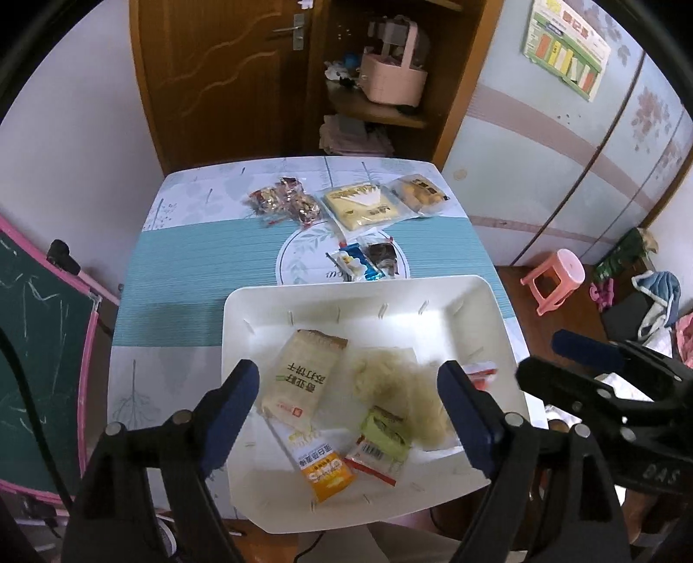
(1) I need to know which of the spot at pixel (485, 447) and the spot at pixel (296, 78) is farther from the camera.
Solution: the spot at pixel (296, 78)
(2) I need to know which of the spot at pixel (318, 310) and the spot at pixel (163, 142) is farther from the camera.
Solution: the spot at pixel (163, 142)
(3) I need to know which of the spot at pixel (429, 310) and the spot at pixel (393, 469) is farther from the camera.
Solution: the spot at pixel (429, 310)
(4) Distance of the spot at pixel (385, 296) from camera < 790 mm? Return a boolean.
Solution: true
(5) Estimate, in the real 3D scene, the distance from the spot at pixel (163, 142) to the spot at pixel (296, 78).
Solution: approximately 790 mm
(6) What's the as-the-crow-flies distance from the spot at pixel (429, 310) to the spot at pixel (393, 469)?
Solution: approximately 219 mm
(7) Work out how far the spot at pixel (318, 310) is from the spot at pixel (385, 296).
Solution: approximately 83 mm
